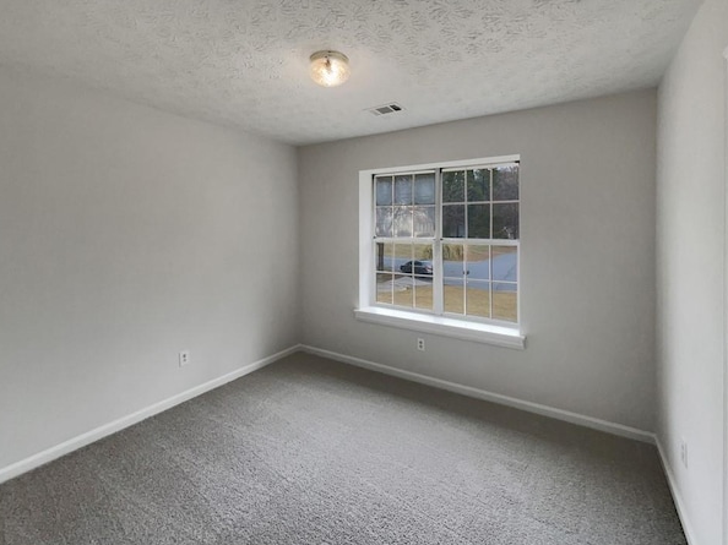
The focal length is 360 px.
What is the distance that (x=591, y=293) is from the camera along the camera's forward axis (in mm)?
2609

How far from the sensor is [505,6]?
153cm

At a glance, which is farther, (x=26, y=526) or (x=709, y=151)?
(x=26, y=526)

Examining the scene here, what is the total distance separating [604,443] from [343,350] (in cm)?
246

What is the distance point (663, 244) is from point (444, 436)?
1.88 m

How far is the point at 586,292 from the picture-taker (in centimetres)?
263

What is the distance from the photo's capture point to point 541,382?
9.34ft

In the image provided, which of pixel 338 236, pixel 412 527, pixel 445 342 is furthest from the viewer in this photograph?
pixel 338 236

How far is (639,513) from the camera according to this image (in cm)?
182

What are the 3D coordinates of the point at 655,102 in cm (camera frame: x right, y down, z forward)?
(191, -112, 234)

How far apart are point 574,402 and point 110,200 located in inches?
146

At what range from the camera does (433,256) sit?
11.8 feet

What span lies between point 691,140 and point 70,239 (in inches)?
139

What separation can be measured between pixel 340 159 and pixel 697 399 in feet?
11.1

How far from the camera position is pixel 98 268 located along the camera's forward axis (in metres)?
2.55

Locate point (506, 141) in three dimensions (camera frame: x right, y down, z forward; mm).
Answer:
(1157, -1060, 2910)

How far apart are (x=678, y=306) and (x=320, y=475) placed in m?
2.20

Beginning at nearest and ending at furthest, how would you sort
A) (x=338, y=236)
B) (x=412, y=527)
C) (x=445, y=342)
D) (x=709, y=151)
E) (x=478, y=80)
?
(x=709, y=151)
(x=412, y=527)
(x=478, y=80)
(x=445, y=342)
(x=338, y=236)

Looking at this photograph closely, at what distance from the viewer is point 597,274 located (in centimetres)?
258

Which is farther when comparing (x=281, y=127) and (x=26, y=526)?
(x=281, y=127)

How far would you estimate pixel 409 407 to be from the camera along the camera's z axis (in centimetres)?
300

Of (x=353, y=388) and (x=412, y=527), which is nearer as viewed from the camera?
(x=412, y=527)

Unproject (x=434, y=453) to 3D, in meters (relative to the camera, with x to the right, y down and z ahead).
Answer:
(0.47, 1.21, 2.39)
